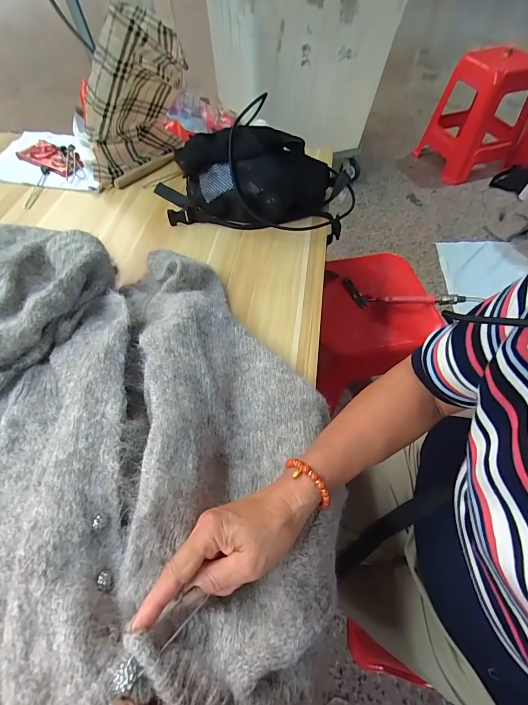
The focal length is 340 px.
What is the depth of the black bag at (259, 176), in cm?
59.9
